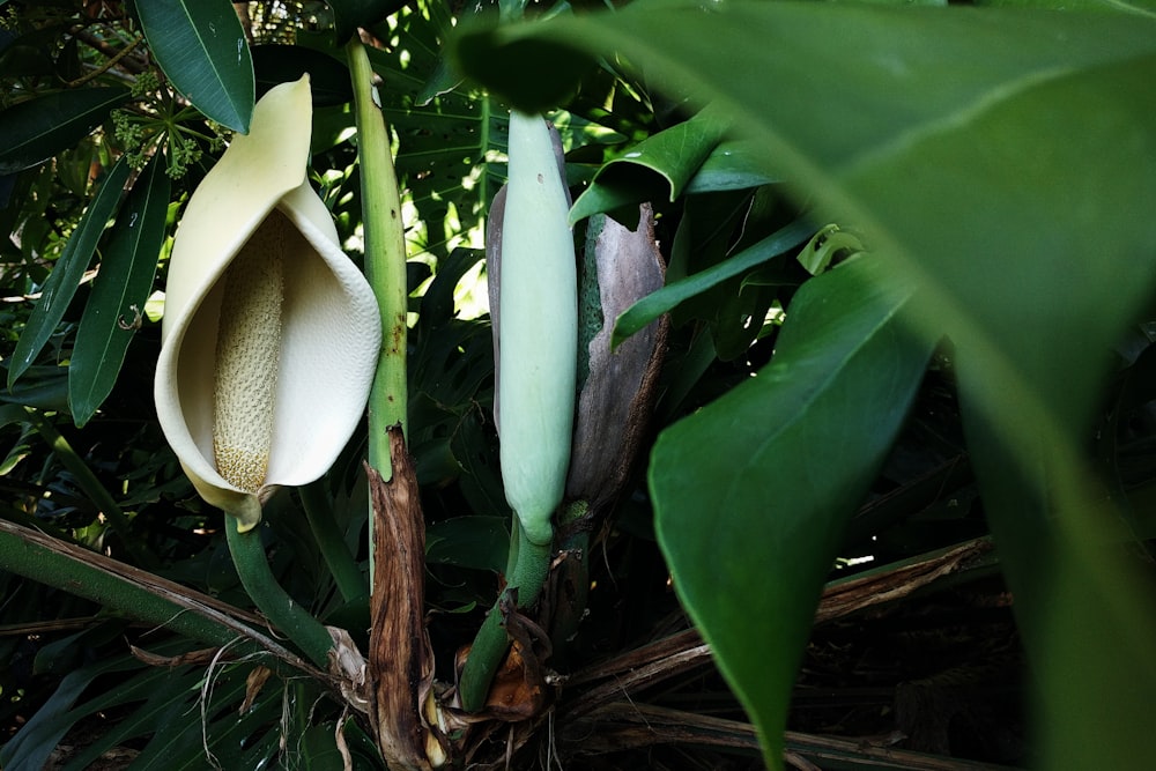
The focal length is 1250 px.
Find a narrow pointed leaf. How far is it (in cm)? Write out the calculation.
Pixel: (119, 291)
Edges: (78, 423), (163, 157)
Size in the image = √((163 - 78)² + (423 - 157)²) = 279 px
True size ≈ 16.3 cm
Depth = focal length · true size / size in the image = 1250 · 16.3 / 279 = 73.0 cm
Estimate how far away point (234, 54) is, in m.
0.62
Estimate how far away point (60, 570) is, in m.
0.64
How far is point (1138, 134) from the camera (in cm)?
31.4
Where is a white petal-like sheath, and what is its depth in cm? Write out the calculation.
Pixel: (308, 308)
Edges: (249, 526), (273, 89)
Size in the image = √((273 - 249)² + (526 - 89)²) = 438 px
True size ≈ 21.5 cm
Depth = focal length · true size / size in the image = 1250 · 21.5 / 438 = 61.4 cm
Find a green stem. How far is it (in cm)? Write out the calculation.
Pixel: (380, 260)
Edges: (356, 38), (391, 475)
Size in the image = √((391 - 356)² + (475 - 38)²) = 438 px
True size ≈ 22.3 cm
Depth = focal length · true size / size in the image = 1250 · 22.3 / 438 = 63.6 cm
